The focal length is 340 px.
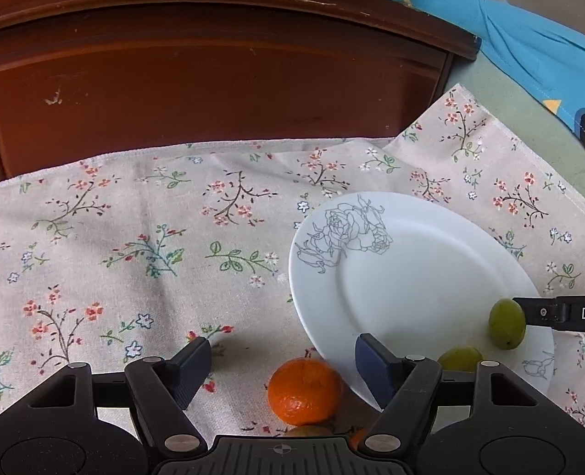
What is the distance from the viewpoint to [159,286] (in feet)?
0.61

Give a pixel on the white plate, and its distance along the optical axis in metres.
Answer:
(398, 283), 0.216 metres

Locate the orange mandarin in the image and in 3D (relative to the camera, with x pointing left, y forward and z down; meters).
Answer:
(304,391), at (-0.006, 0.137, 0.066)

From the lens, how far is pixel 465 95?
0.28 m

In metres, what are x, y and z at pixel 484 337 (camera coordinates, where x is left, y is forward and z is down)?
(-0.122, 0.186, 0.061)

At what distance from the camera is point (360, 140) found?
344 millimetres

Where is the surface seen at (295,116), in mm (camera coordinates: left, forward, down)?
(-3, 308, -114)

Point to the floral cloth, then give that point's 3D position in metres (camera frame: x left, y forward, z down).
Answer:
[98,242], at (0.126, 0.199, 0.002)

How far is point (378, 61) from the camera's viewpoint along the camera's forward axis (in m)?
0.29

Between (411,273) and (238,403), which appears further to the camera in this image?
(411,273)

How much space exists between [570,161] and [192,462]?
13.47 inches

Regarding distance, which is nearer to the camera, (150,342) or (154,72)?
(150,342)

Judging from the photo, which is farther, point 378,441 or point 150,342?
point 150,342

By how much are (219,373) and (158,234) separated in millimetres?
109

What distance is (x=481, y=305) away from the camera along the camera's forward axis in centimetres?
20.4

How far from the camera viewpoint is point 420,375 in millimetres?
88

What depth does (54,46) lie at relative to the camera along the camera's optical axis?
0.17 metres

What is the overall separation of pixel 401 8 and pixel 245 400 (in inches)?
12.48

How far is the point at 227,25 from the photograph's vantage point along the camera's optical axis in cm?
22.2

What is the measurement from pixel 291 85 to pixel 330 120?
0.197 ft
